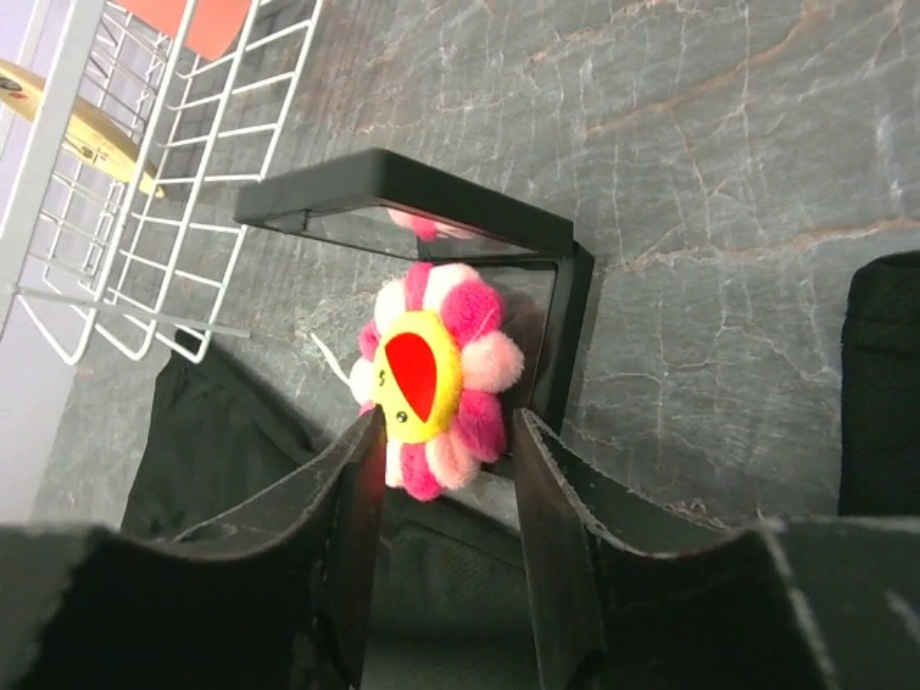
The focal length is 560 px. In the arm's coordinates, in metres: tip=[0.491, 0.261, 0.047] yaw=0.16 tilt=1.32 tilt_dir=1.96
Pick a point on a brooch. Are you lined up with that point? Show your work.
Brooch: at (431, 377)
Spot straight below the gripper: (474, 430)
Offset right in the picture ≈ -0.008 m
Offset up in the picture ≈ 0.015 m
Picture right, in the arm's axes = (cos(yaw), sin(yaw)) = (cos(0.16), sin(0.16)) = (0.987, 0.159)
Picture up, in the arm's axes = (-sin(yaw), cos(yaw)) = (-0.159, 0.987)
Move = offset right * picture right + offset up * picture up = -0.008 * (0.987, 0.159) + 0.015 * (-0.159, 0.987) = (-0.010, 0.014) m
Goal = tip + move = (0.491, 0.261) + (-0.010, 0.014) = (0.481, 0.275) m
Distance to move = sqrt((-0.010)^2 + 0.014^2) = 0.017 m
Lined up (within 0.02 m)? 0.017 < 0.02, so yes
